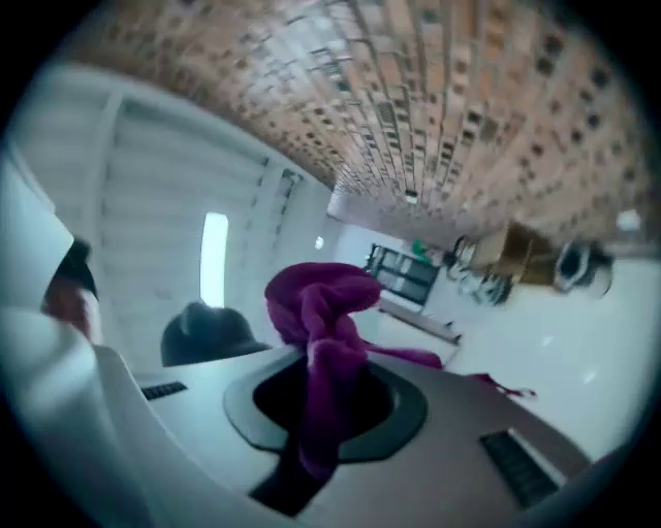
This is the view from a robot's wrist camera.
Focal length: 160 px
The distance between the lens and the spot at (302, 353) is 82 millimetres.
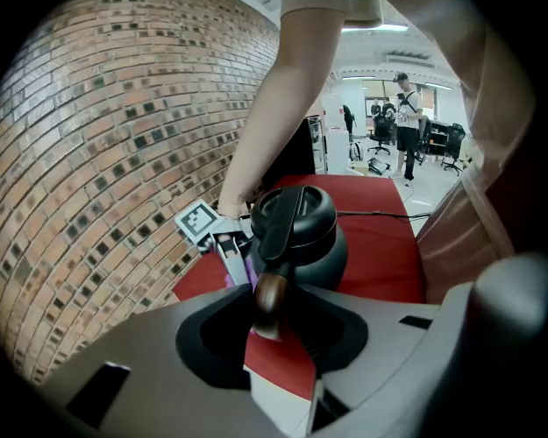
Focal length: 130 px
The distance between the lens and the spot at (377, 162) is 2645 millimetres.
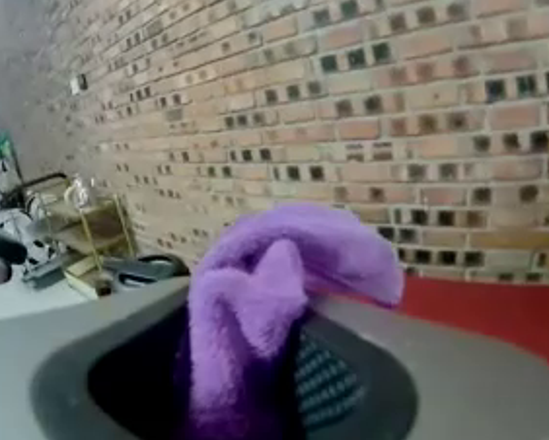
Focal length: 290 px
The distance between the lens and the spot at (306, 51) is 696 millimetres.
